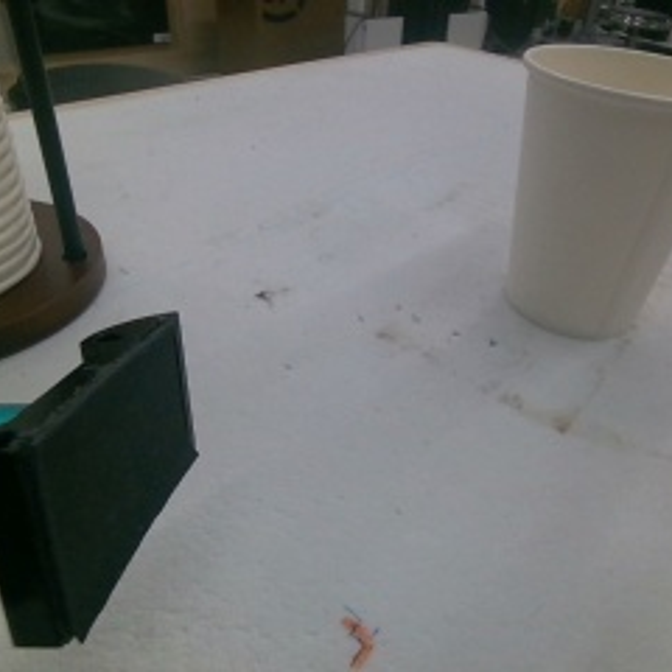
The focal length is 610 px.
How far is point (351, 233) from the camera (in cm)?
28.2
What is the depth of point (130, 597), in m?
0.13
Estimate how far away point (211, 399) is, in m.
0.18
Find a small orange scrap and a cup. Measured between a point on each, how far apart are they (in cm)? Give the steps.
Small orange scrap: pixel (354, 623), depth ≈ 13.3 cm
Cup: pixel (634, 113), depth ≈ 17.4 cm
Difference in the image plane ≈ 14.9 cm
Depth difference = 17.4 − 13.3 = 4.1 cm
Straight-line distance = √(difference in the image plane² + depth difference²) = √(14.9² + 4.1²) = 15.5 cm
